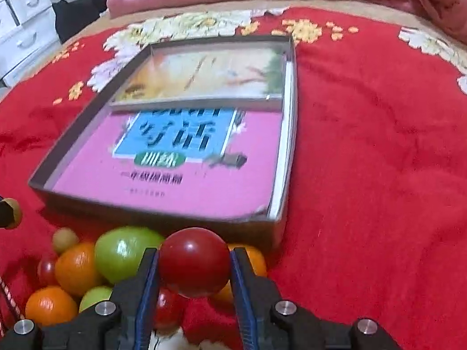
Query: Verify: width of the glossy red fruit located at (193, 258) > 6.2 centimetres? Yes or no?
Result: No
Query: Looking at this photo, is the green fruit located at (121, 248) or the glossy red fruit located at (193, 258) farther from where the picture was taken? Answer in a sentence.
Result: The green fruit is more distant.
